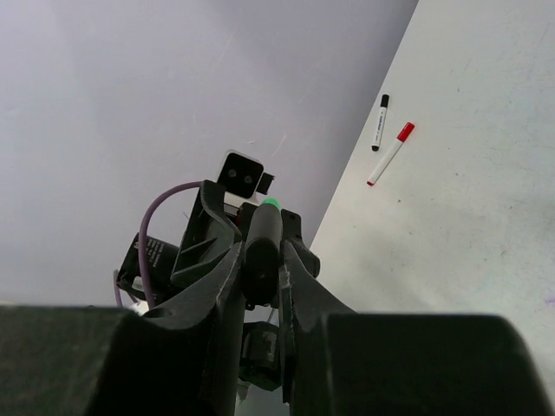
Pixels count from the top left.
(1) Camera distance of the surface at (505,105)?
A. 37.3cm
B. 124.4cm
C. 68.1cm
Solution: A
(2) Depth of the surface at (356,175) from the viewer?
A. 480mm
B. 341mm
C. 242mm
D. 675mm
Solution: D
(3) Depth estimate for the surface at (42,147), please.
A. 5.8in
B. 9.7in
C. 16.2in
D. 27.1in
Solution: D
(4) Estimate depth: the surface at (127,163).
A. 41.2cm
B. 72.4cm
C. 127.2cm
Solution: B
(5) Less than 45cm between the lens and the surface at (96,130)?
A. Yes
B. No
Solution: B
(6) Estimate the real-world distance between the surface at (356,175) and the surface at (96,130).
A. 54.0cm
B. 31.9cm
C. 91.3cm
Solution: A
